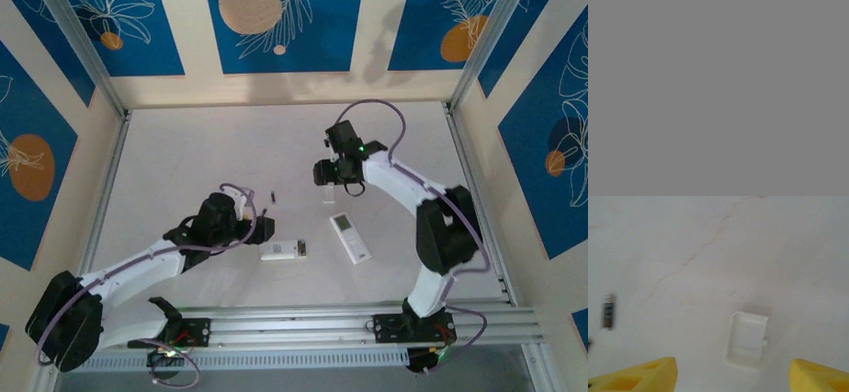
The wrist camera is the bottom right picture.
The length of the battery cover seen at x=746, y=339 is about 5.8 centimeters.
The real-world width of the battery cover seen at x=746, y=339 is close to 4.1 centimeters.
